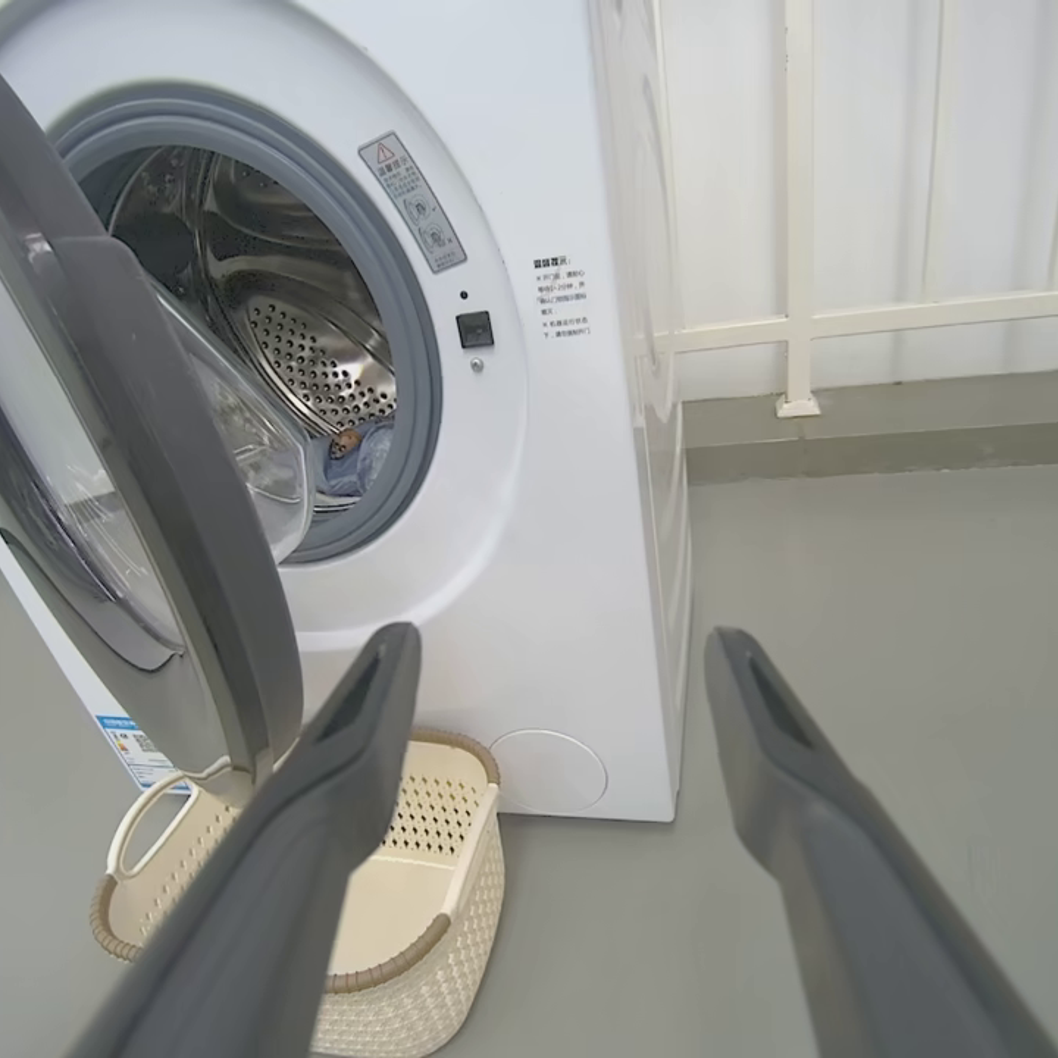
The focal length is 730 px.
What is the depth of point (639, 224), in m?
0.503
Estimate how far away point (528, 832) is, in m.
0.641
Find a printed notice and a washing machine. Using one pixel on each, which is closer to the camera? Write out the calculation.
Printed notice: pixel (557, 274), depth ≈ 40.9 cm
Washing machine: pixel (237, 237), depth ≈ 75.9 cm
Depths: 40.9 < 75.9
Closer to the camera: printed notice
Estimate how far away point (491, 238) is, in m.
0.420
